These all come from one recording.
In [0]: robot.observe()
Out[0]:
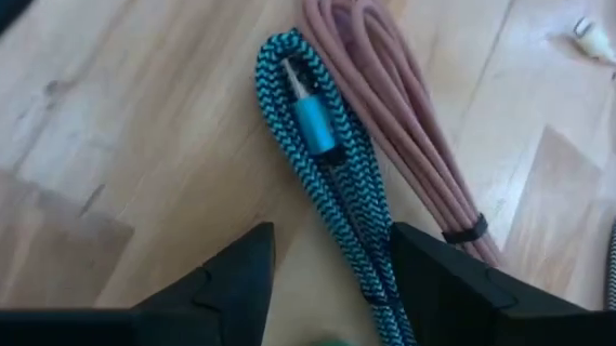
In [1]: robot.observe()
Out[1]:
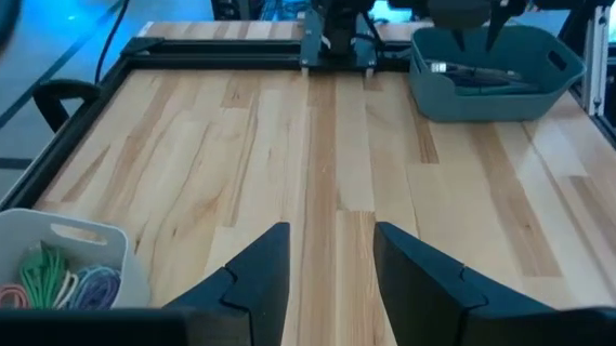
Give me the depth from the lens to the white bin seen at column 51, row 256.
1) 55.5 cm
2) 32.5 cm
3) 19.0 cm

2

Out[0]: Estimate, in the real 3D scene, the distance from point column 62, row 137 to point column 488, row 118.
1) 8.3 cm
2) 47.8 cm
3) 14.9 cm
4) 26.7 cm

3

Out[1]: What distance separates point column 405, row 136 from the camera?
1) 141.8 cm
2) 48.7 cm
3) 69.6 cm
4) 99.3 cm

2

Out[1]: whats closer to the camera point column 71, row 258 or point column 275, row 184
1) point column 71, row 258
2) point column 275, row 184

1

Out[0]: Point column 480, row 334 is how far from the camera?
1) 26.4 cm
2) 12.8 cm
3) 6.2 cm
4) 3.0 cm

3

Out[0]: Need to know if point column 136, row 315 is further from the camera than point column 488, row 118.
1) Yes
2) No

2

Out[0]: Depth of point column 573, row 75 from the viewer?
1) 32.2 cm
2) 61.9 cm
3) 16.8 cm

3

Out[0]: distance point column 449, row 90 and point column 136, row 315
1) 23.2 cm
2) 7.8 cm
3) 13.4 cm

3

